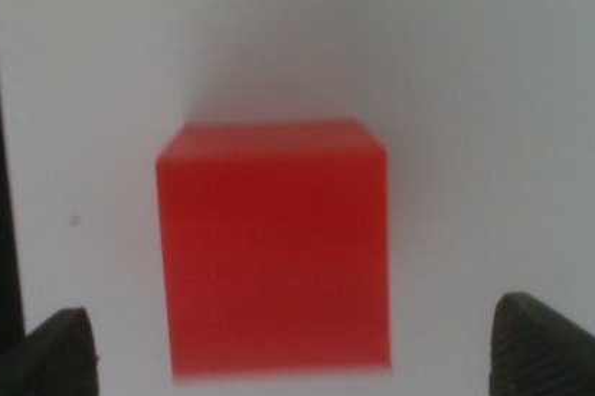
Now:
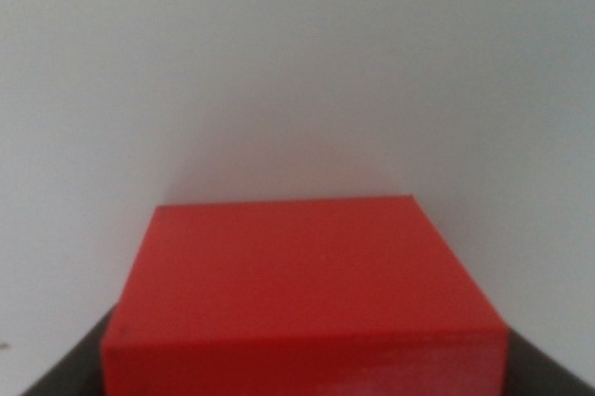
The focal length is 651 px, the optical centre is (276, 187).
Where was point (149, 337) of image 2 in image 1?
[187, 162]
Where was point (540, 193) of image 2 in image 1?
[459, 125]
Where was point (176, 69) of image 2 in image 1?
[207, 30]
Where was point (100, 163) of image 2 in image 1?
[152, 93]
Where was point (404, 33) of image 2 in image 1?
[361, 9]
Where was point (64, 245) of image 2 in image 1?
[125, 151]
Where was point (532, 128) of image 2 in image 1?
[451, 78]
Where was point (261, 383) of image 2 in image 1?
[253, 193]
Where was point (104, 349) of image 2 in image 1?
[160, 166]
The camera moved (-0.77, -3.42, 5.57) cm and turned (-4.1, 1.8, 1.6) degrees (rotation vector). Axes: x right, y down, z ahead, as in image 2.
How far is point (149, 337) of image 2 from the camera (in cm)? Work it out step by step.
In image 1: (187, 162)
Lens distortion: small
Corrected for the turn = (187, 162) rotated by (4.1, -1.8, -1.6) degrees = (164, 118)
Shift in y = 118 − 337 = -219 px
Pixels from centre = 118 − 187 = -69 px
Depth = (focal length × move down − pixels from centre × move ahead) / shift = (651 × (-3.42) − (-69) × 5.57) / (-219) = (-2226.42 − (-384.33)) / (-219) = -1842.09 / (-219) = 8.4 cm
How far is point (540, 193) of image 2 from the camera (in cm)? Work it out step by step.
In image 1: (459, 125)
Lens distortion: small
Corrected for the turn = (459, 125) rotated by (4.1, -1.8, -1.6) degrees = (436, 73)
Shift in y = 73 − 193 = -120 px
Pixels from centre = 73 − 187 = -114 px
Depth = (focal length × move down − pixels from centre × move ahead) / shift = (651 × (-3.42) − (-114) × 5.57) / (-120) = (-2226.42 − (-634.98)) / (-120) = -1591.44 / (-120) = 13.3 cm
